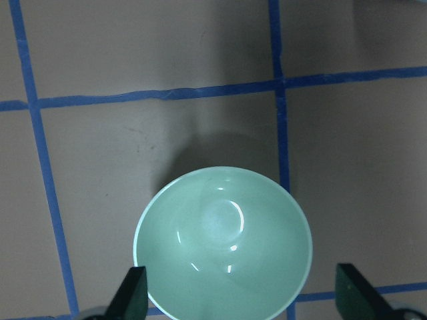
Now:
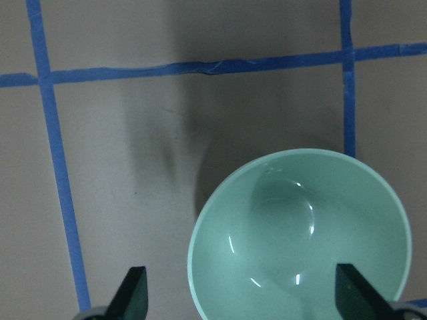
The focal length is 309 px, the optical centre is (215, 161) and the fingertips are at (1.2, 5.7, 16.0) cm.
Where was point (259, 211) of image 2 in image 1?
[201, 213]
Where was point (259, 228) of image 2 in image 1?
[201, 226]
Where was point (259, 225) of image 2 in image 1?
[201, 223]
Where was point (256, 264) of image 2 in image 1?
[199, 254]
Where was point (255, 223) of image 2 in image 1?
[198, 221]
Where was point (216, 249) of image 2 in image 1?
[166, 241]
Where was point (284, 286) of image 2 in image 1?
[220, 273]
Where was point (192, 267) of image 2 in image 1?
[137, 252]
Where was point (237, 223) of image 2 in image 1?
[183, 221]
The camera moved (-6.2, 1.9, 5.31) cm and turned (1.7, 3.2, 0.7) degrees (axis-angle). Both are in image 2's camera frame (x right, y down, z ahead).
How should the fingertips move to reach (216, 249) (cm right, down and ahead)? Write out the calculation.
Same point in image 1: (166, 241)
Lens distortion: small
Without the rotation = (166, 241) rotated by (-1.7, -3.2, -0.7) degrees = (149, 252)
Shift in x = 149 - 216 = -67 px
Pixels from centre = 149 - 215 = -66 px
Depth = (focal length * move right - pixels from centre * move ahead) / shift = (309 * (-6.2) - (-66) * 5.31) / (-67) = (-1915.8 - (-350.46)) / (-67) = -1565.34 / (-67) = 23.4 cm
Right of the camera = (x - centre x) * depth / focal length = (216 - 215) * 23.4 / 309 = 0.1 cm
Down from the camera = (y - centre y) * depth / focal length = (249 - 161) * 23.4 / 309 = 6.7 cm
Offset = (right, down, depth) - fingertips = (0.1, 6.7, 23.4) - (1.2, 5.7, 16.0) = (-1.1, 1.0, 7.4) cm
Between the fingers? no
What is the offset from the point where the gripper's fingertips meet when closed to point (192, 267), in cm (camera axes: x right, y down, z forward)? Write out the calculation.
Same point in image 1: (137, 252)
Lens distortion: small
Without the rotation = (137, 252) rotated by (-1.7, -3.2, -0.7) degrees = (119, 265)
Shift in x = 119 - 192 = -73 px
Pixels from centre = 119 - 215 = -96 px
Depth = (focal length * move right - pixels from centre * move ahead) / shift = (309 * (-6.2) - (-96) * 5.31) / (-73) = (-1915.8 - (-509.76)) / (-73) = -1406.04 / (-73) = 19.3 cm
Right of the camera = (x - centre x) * depth / focal length = (192 - 215) * 19.3 / 309 = -1.4 cm
Down from the camera = (y - centre y) * depth / focal length = (267 - 161) * 19.3 / 309 = 6.6 cm
Offset = (right, down, depth) - fingertips = (-1.4, 6.6, 19.3) - (1.2, 5.7, 16.0) = (-2.6, 0.9, 3.3) cm
Between the fingers? no
